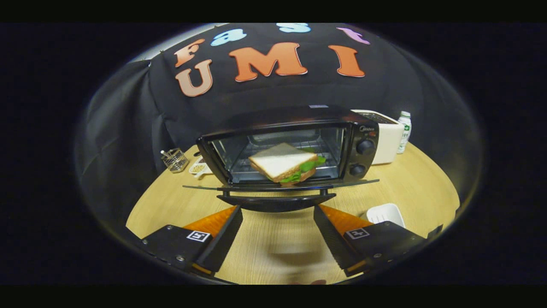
Input: What's the range from the camera to the white toaster at x=386, y=141, in inches?
Output: Roughly 11.6 inches
Input: Estimate how far the white dish at x=386, y=214 lies from the toaster oven at x=290, y=145 in the physical scene. In inches, please.
Output: Roughly 11.1 inches
Input: Give me the range from the camera to pixel x=191, y=170. In inches, please.
Output: Roughly 19.8 inches
Input: Estimate the true distance between pixel x=292, y=103 and the white toaster at x=386, y=141. In inches, please.
Output: Roughly 23.5 inches
